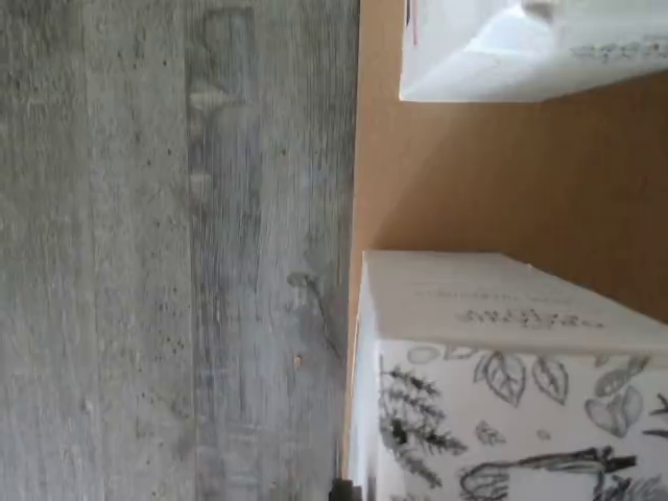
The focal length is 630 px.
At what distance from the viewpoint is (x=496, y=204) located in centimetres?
30.0

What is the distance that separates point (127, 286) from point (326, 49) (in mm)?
178

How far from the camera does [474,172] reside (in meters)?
0.297

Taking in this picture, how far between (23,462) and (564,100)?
1.214ft

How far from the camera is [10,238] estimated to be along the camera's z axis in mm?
363

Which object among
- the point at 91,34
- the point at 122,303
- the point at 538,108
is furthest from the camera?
the point at 122,303

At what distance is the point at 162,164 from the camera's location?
360mm

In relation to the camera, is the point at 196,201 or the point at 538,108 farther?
the point at 196,201

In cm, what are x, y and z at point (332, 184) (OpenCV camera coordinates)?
(-0.6, -4.5, 36.7)

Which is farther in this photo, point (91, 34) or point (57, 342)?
point (57, 342)

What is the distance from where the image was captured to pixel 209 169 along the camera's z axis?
362 mm

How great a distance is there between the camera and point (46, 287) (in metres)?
0.369

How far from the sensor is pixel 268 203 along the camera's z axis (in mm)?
367

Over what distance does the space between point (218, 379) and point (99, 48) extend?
0.201 meters

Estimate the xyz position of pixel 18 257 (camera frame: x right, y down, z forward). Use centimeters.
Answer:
(-18.7, -0.3, 36.5)

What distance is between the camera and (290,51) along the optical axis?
0.354 meters

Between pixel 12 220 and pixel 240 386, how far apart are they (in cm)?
16.3

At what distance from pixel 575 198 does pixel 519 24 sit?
19.4 cm

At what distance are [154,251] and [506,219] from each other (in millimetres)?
200

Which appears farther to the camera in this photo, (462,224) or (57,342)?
(57,342)

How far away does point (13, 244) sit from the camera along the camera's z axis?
0.364 metres

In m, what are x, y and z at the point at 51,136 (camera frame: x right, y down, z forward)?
(-0.163, -0.070, 0.355)

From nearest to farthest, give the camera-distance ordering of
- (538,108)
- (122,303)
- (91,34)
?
(538,108) < (91,34) < (122,303)
